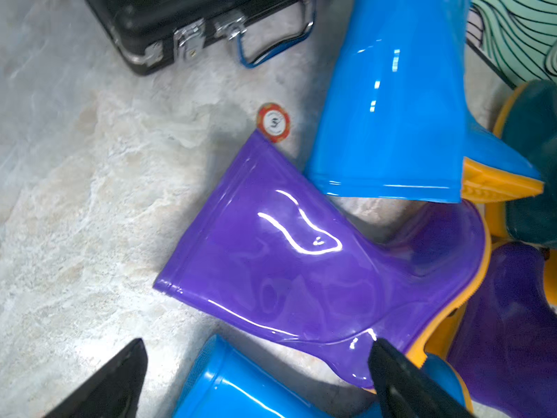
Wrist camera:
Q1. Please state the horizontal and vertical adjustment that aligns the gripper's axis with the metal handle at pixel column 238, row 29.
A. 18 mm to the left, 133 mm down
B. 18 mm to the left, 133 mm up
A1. B

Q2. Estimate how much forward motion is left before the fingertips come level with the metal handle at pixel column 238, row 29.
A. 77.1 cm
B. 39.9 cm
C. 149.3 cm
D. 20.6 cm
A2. D

